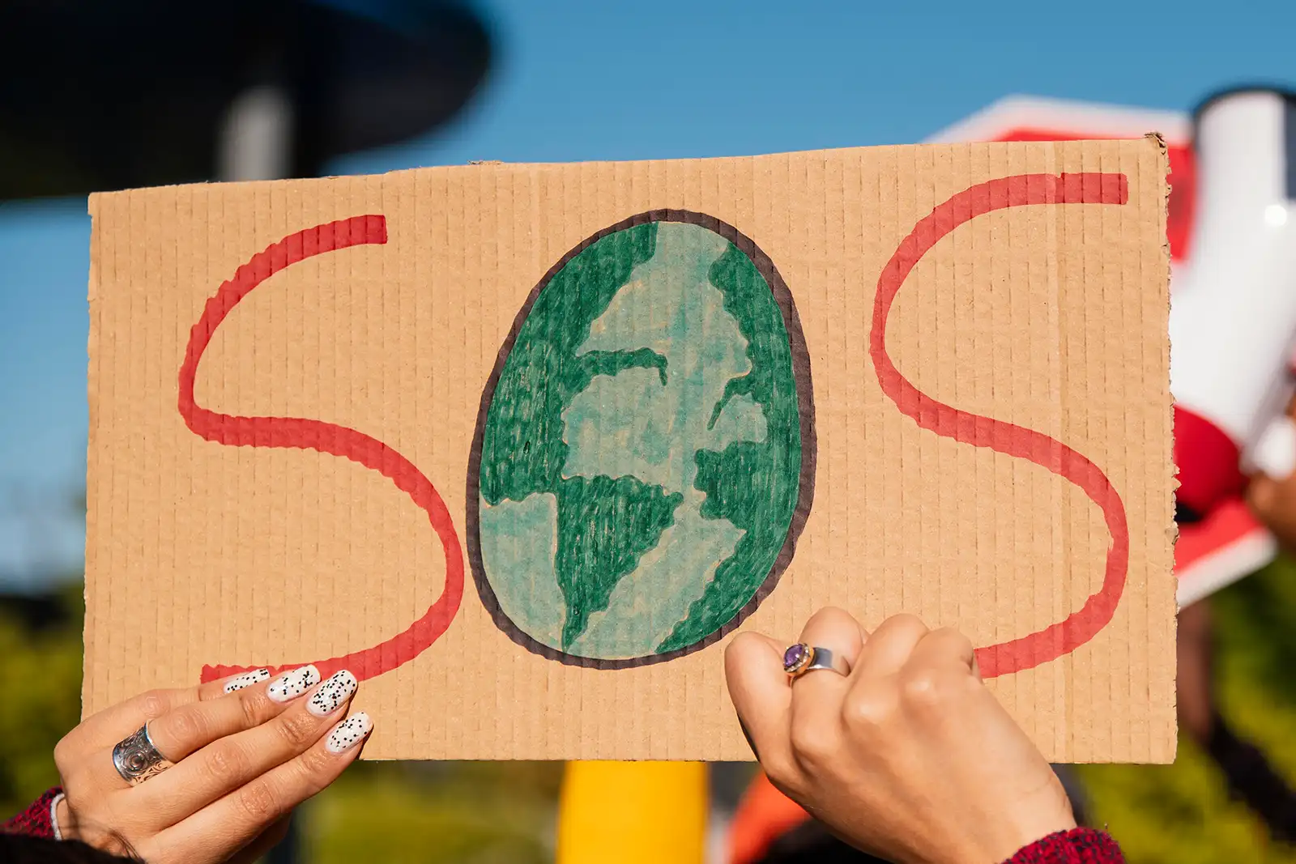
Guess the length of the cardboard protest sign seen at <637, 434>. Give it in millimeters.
I'd say 385 mm.
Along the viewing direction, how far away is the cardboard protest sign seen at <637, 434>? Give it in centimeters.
The depth is 56.3 cm.
